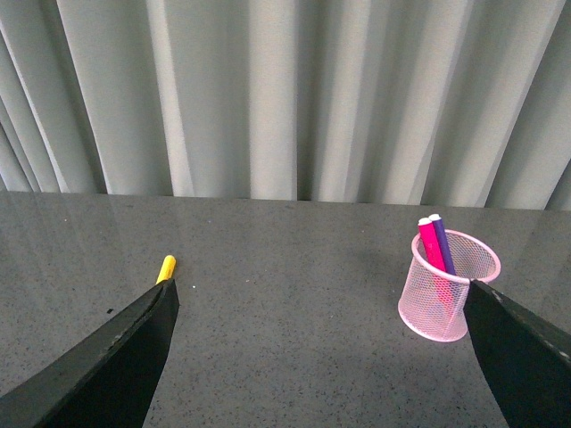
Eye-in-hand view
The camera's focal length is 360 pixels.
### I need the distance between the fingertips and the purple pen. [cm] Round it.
32 cm

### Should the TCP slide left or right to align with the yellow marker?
left

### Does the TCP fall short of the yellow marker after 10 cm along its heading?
yes

